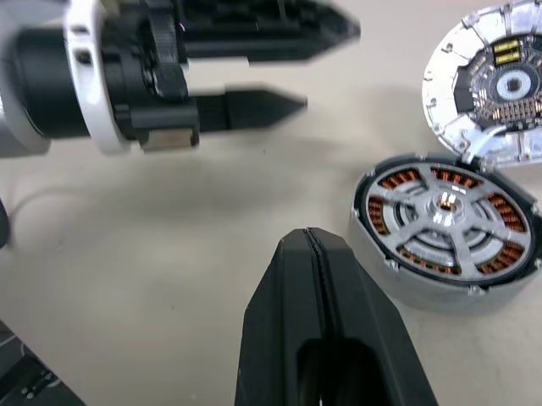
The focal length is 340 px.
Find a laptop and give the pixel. There isn't a laptop in this view.
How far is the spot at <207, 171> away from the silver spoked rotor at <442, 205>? 6.0 inches
